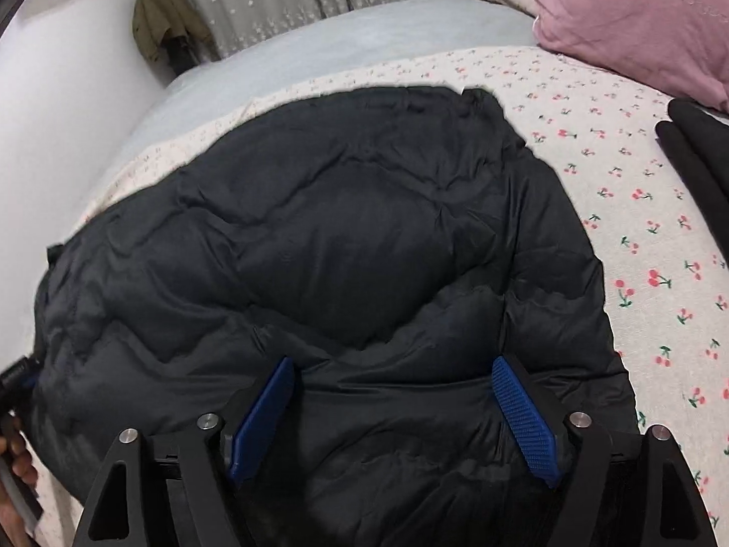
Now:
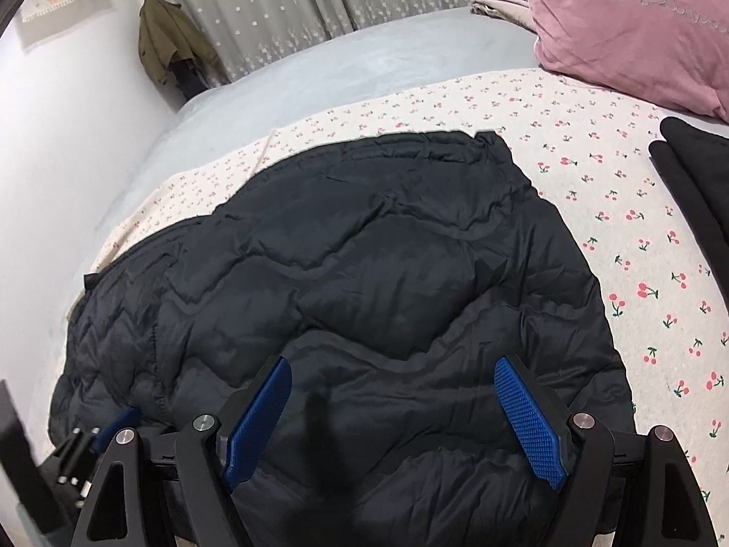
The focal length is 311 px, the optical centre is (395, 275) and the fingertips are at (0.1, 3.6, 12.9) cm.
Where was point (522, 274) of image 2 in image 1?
[511, 254]
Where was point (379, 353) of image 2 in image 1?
[332, 340]
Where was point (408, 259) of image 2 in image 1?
[370, 218]
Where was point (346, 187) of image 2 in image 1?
[308, 137]
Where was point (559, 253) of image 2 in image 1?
[554, 227]
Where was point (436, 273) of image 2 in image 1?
[404, 240]
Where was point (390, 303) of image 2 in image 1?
[346, 275]
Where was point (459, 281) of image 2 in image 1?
[433, 253]
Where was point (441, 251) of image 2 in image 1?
[412, 211]
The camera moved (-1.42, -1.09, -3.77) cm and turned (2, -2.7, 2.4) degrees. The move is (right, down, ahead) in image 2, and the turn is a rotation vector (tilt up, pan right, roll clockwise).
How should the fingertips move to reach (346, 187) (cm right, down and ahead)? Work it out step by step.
In image 1: (308, 137)
Lens distortion: too large to triangulate
Depth by eye ≈ 19.7 cm
Right of the camera ≈ -3.2 cm
Down from the camera ≈ -5.8 cm
Offset = (right, down, depth) − fingertips = (-3.2, -5.8, 19.7) − (0.1, 3.6, 12.9) = (-3.3, -9.4, 6.8) cm
Is that point where the fingertips would close? no
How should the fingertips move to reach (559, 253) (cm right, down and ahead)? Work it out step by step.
In image 1: (554, 227)
Lens distortion: too large to triangulate
Depth by eye ≈ 14.1 cm
Right of the camera ≈ 8.3 cm
Down from the camera ≈ -1.1 cm
Offset = (right, down, depth) − fingertips = (8.3, -1.1, 14.1) − (0.1, 3.6, 12.9) = (8.2, -4.7, 1.2) cm
Is that point where the fingertips would close? no
